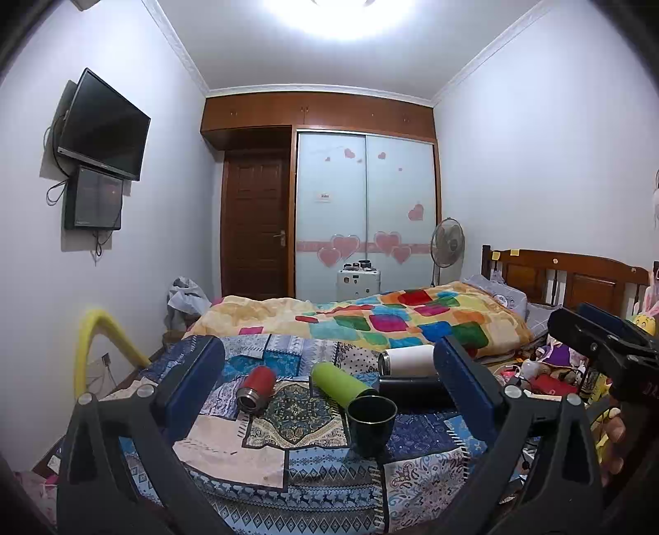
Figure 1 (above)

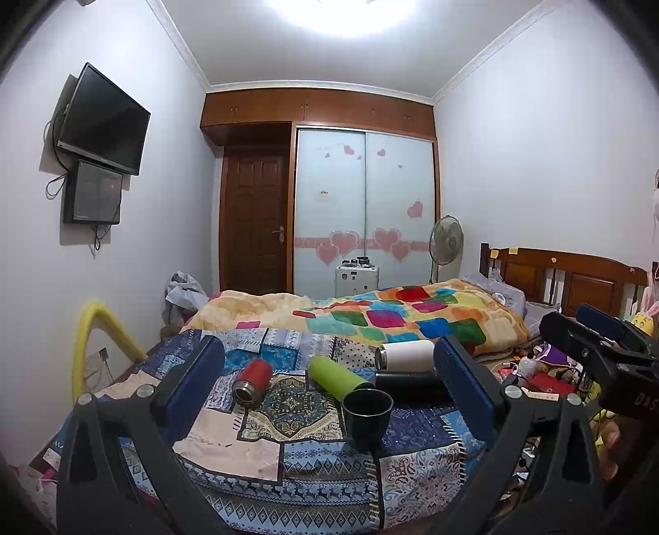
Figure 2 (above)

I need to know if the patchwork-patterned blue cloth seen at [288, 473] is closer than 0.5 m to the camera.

yes

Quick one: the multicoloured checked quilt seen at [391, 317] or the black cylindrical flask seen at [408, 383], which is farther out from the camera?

multicoloured checked quilt

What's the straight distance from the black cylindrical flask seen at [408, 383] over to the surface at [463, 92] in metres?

2.53

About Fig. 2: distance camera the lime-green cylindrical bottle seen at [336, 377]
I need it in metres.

0.46

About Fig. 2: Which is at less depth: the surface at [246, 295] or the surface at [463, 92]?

surface at [246, 295]

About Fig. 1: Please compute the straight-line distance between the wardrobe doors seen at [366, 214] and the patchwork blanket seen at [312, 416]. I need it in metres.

2.20

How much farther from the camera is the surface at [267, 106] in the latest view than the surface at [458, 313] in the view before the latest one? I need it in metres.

1.10

